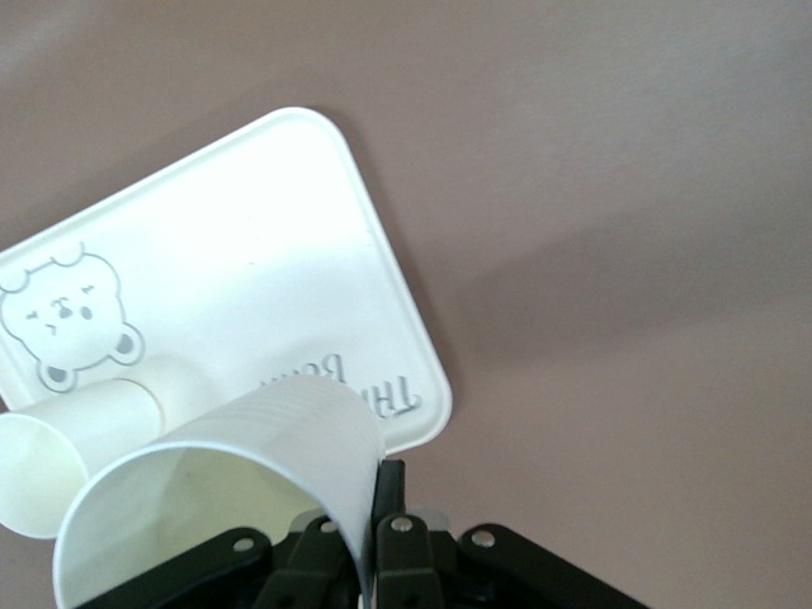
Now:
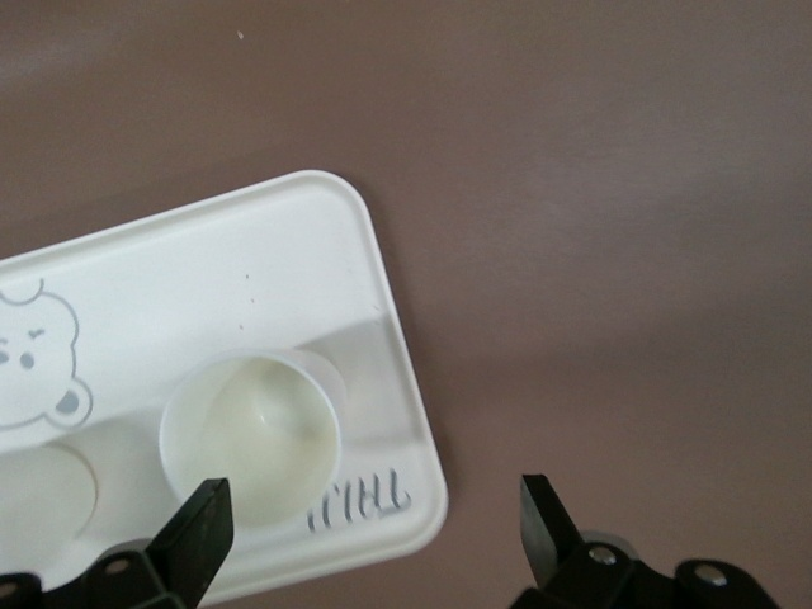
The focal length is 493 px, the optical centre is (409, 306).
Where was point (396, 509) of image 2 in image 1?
[409, 408]
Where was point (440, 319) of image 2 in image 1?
[428, 234]
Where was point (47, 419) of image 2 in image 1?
[112, 359]
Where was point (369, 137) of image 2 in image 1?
[338, 65]
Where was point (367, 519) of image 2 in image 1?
[385, 419]
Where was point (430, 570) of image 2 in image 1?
[445, 458]
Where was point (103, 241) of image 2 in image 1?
[122, 201]
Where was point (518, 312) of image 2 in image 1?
[501, 219]
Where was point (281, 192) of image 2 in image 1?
[264, 133]
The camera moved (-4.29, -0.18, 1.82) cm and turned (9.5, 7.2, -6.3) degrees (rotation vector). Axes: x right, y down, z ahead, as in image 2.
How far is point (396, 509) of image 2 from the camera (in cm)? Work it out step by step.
In image 1: (409, 408)
Lens distortion: small
With the camera's turn undone = (409, 408) rotated by (-9.5, -7.2, 6.3) degrees = (329, 494)
Disparity in x = 329 − 396 = -67 px
Pixels from centre = 329 − 409 = -80 px
Depth = (focal length × move right − pixels from centre × move ahead) / disparity = (493 × (-4.29) − (-80) × 1.82) / (-67) = (-2114.97 − (-145.6)) / (-67) = -1969.37 / (-67) = 29.4 cm
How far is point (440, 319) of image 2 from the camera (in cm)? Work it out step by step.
In image 1: (428, 234)
Lens distortion: small
With the camera's turn undone = (428, 234) rotated by (-9.5, -7.2, 6.3) degrees = (369, 315)
Disparity in x = 369 − 440 = -71 px
Pixels from centre = 369 − 409 = -40 px
Depth = (focal length × move right − pixels from centre × move ahead) / disparity = (493 × (-4.29) − (-40) × 1.82) / (-71) = (-2114.97 − (-72.8)) / (-71) = -2042.17 / (-71) = 28.8 cm
